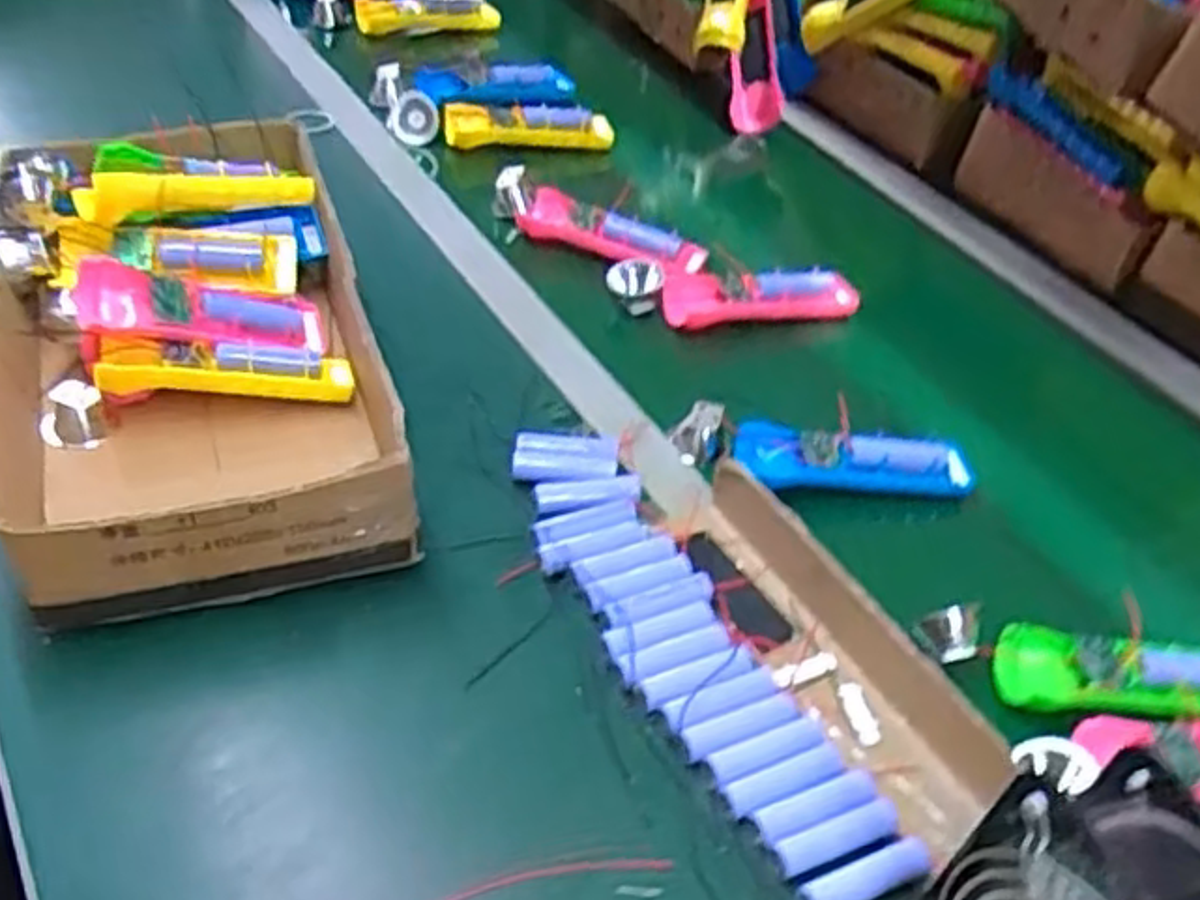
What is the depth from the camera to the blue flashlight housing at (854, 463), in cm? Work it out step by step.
Edge pixels: (731, 451), (975, 480)
Real size parallel to the image plane ≈ 16.6 cm
Size in the image = √((975 - 731)² + (480 - 451)²) = 246 px
Focal length ≈ 1070 px
Depth = focal length · real size / size in the image = 1070 · 16.6 / 246 = 72.2 cm
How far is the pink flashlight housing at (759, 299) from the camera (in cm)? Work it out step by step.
Edge pixels: (659, 301), (861, 299)
Real size parallel to the image plane ≈ 16.2 cm
Size in the image = √((861 - 659)² + (301 - 299)²) = 202 px
Depth = focal length · real size / size in the image = 1070 · 16.2 / 202 = 85.8 cm
